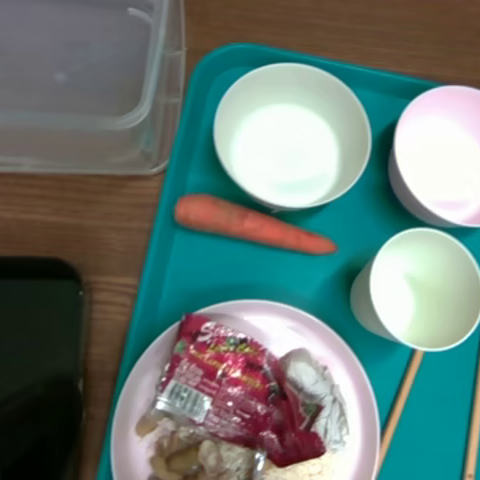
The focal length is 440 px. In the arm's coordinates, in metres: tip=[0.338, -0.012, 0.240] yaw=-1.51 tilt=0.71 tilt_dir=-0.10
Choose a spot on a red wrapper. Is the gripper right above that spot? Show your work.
Red wrapper: pixel (226, 391)
Spot straight below the gripper: (243, 363)
Offset right in the image ≈ -0.012 m
Offset up in the image ≈ -0.018 m
Image right, in the arm's axes = (cos(yaw), sin(yaw)) = (cos(-1.51), sin(-1.51)) = (0.061, -0.998)
Image up, in the arm's axes = (-sin(yaw), cos(yaw)) = (0.998, 0.061)
Move = offset right × image right + offset up × image up = -0.012 × (0.061, -0.998) + (-0.018) × (0.998, 0.061) = (-0.019, 0.011) m
New position = tip + move = (0.338, -0.012) + (-0.019, 0.011) = (0.319, -0.001) m
Length of the move = √((-0.019)² + 0.011²) = 0.022 m
Lined up (within 0.02 m)? 0.022 ≥ 0.02, so no
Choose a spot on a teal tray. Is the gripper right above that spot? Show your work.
Teal tray: pixel (204, 268)
Spot straight below the gripper: (243, 363)
Offset right in the image ≈ -0.032 m
Offset up in the image ≈ 0.072 m
Image right, in the arm's axes = (cos(yaw), sin(yaw)) = (cos(-1.51), sin(-1.51)) = (0.061, -0.998)
Image up, in the arm's axes = (-sin(yaw), cos(yaw)) = (0.998, 0.061)
Move = offset right × image right + offset up × image up = -0.032 × (0.061, -0.998) + 0.072 × (0.998, 0.061) = (0.070, 0.036) m
New position = tip + move = (0.338, -0.012) + (0.070, 0.036) = (0.408, 0.024) m
Length of the move = √(0.070² + 0.036²) = 0.079 m
Lined up (within 0.02 m)? 0.079 ≥ 0.02, so no
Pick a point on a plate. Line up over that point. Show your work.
Plate: pixel (282, 327)
Spot straight below the gripper: (243, 363)
Offset right in the image ≈ 0.029 m
Offset up in the image ≈ 0.026 m
Image right, in the arm's axes = (cos(yaw), sin(yaw)) = (cos(-1.51), sin(-1.51)) = (0.061, -0.998)
Image up, in the arm's axes = (-sin(yaw), cos(yaw)) = (0.998, 0.061)
Move = offset right × image right + offset up × image up = 0.029 × (0.061, -0.998) + 0.026 × (0.998, 0.061) = (0.028, -0.027) m
New position = tip + move = (0.338, -0.012) + (0.028, -0.027) = (0.366, -0.039) m
Length of the move = √(0.028² + (-0.027)²) = 0.039 m
Lined up to begin with (within 0.02 m)? 0.039 ≥ 0.02, so no
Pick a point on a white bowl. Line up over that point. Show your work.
White bowl: pixel (291, 132)
Spot straight below the gripper: (243, 363)
Offset right in the image ≈ 0.035 m
Offset up in the image ≈ 0.188 m
Image right, in the arm's axes = (cos(yaw), sin(yaw)) = (cos(-1.51), sin(-1.51)) = (0.061, -0.998)
Image up, in the arm's axes = (-sin(yaw), cos(yaw)) = (0.998, 0.061)
Move = offset right × image right + offset up × image up = 0.035 × (0.061, -0.998) + 0.188 × (0.998, 0.061) = (0.190, -0.023) m
New position = tip + move = (0.338, -0.012) + (0.190, -0.023) = (0.528, -0.035) m
Length of the move = √(0.190² + (-0.023)²) = 0.191 m
Lined up to begin with (within 0.02 m)? 0.191 ≥ 0.02, so no
